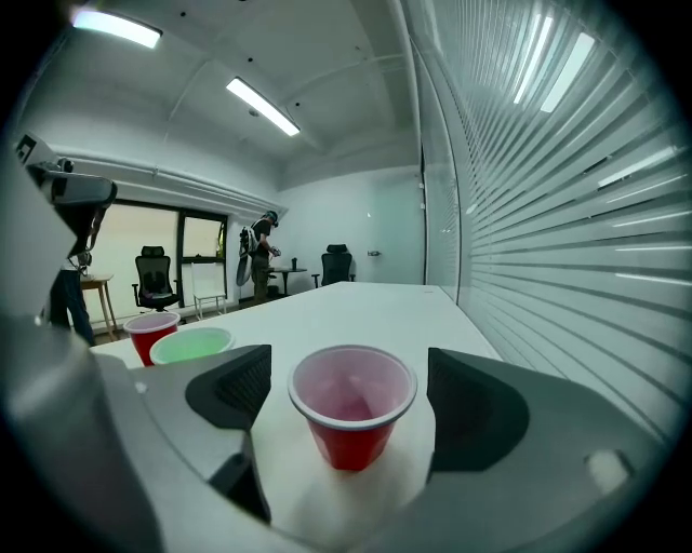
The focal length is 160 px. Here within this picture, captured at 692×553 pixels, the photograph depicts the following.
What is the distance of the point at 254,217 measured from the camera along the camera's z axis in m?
3.375

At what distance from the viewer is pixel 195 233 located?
244.2 centimetres

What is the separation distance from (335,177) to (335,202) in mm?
542

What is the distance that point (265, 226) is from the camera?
240.4 centimetres

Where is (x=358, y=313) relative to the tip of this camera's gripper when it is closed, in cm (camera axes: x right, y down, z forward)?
(4.4, 7.3, 35.2)

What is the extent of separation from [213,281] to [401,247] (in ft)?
10.528

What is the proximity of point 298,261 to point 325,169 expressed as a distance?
2055 mm

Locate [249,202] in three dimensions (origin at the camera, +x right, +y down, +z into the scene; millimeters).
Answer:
(-1883, -1319, 2803)

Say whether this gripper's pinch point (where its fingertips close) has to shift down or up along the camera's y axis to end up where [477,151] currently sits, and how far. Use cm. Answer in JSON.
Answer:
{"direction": "up", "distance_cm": 36.3}

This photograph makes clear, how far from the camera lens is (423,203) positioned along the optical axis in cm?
235.2

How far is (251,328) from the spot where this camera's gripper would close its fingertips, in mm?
322

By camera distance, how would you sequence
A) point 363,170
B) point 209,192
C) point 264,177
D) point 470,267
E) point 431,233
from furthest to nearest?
1. point 264,177
2. point 363,170
3. point 209,192
4. point 431,233
5. point 470,267

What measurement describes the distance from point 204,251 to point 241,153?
2.128 m

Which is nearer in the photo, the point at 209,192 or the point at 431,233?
the point at 431,233

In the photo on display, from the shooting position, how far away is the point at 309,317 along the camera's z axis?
1.413 feet

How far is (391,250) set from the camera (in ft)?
8.535

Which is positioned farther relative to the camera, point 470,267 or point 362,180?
point 362,180

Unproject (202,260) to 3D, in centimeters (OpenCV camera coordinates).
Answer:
(-287.6, -18.2, 268.3)

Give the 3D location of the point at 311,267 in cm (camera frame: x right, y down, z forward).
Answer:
(-68.7, -5.3, 329.5)

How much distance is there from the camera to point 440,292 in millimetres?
690

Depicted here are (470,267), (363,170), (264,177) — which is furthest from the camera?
(264,177)

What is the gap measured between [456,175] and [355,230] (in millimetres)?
2426

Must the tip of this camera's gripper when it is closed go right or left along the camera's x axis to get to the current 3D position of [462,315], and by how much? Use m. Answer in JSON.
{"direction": "right", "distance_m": 0.320}

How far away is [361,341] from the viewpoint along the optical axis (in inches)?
11.55

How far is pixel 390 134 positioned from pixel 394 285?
316.3 cm

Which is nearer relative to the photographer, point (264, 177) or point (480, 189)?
point (480, 189)

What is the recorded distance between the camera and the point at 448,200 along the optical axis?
641 mm
